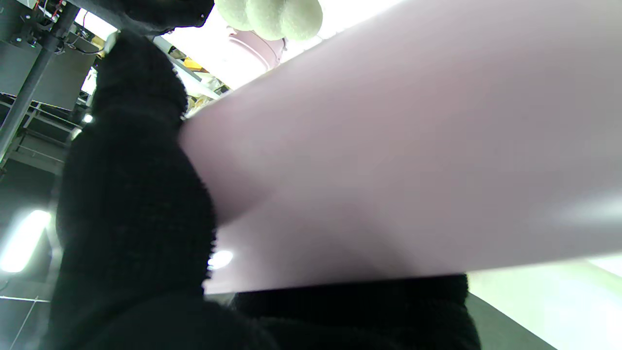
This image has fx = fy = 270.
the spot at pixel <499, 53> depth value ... 47 mm
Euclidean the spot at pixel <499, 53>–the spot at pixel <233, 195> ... 64 mm
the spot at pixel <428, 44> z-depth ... 52 mm
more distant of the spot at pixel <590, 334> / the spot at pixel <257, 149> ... the spot at pixel <590, 334>
